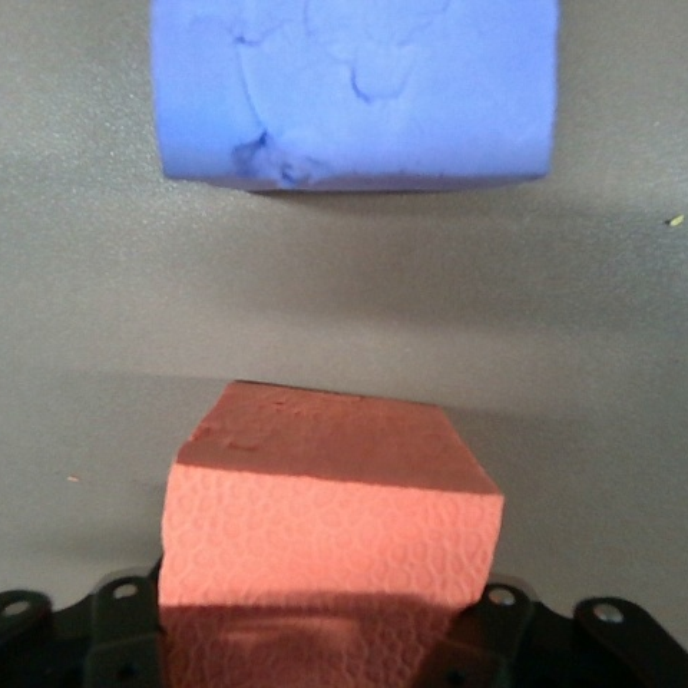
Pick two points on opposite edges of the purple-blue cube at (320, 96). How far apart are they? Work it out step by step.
Actual size ≈ 6.1 cm
Opposite edges: (152, 96), (556, 96)
Size in pixels = 556 − 152 = 404 px
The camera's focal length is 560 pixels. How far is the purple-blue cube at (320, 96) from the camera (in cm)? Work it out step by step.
Depth = focal length × actual size ÷ size in pixels = 560 × 6.1 ÷ 404 = 8.5 cm
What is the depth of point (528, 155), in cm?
8.5
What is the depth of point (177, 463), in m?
0.101
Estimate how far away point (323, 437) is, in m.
0.124
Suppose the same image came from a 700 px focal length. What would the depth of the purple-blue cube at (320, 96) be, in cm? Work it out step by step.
Depth = focal length × actual size ÷ size in pixels = 700 × 6.1 ÷ 404 = 10.6 cm
